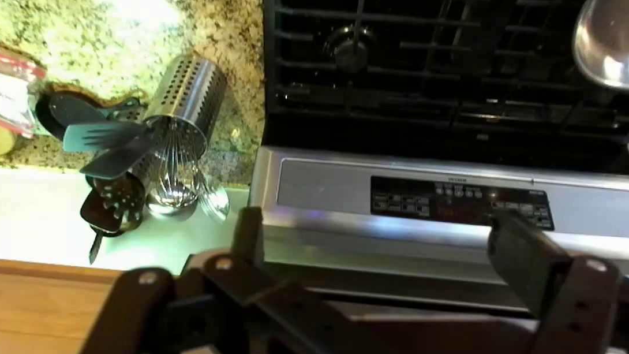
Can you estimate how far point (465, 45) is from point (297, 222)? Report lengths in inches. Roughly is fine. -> Around 16in, point to point.
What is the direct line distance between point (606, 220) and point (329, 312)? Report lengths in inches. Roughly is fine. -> Straight line: 33in.
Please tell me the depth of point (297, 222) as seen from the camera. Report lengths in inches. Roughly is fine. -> Maybe 29in.
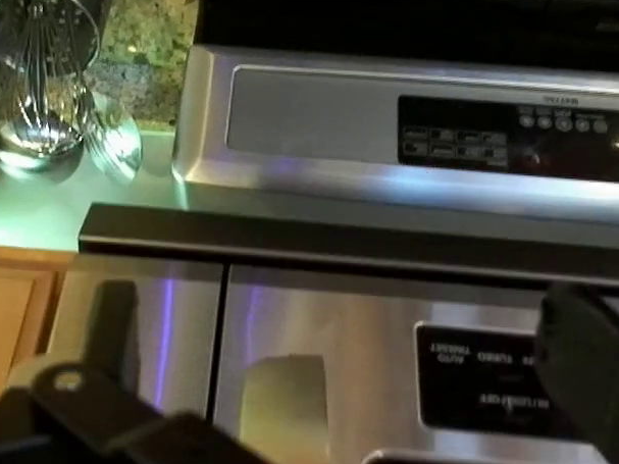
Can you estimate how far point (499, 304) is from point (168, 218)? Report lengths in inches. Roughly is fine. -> Around 6in, point to point.
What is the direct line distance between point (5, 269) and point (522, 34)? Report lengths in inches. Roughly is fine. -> Straight line: 25in.
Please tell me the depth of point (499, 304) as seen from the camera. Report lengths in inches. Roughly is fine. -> Maybe 14in.
